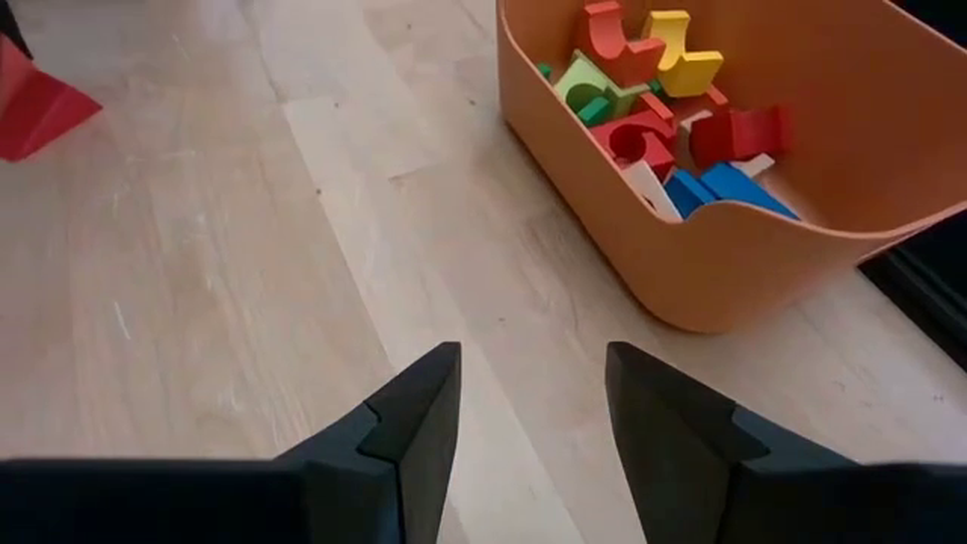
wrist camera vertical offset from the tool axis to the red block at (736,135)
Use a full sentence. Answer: Measured in the wrist cam image, the red block at (736,135)'s vertical distance from the end effector's aim line is 3.0 cm up.
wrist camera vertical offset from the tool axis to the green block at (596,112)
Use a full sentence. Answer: Measured in the wrist cam image, the green block at (596,112)'s vertical distance from the end effector's aim line is 4.2 cm up.
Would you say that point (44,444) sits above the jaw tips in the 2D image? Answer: No.
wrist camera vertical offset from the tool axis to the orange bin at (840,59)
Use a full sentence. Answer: Measured in the wrist cam image, the orange bin's vertical distance from the end effector's aim line is 7.4 cm up.
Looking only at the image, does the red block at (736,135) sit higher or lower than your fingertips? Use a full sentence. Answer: The red block at (736,135) is higher in the image.
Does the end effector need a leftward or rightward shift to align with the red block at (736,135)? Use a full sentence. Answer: To grasp the red block at (736,135), the jaws have to slide right.
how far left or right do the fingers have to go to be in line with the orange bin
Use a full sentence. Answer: The lateral shift required before the jaws line up with the orange bin is 20.2 cm right.
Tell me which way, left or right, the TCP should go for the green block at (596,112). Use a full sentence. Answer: For alignment with the green block at (596,112), the direction of travel is right.
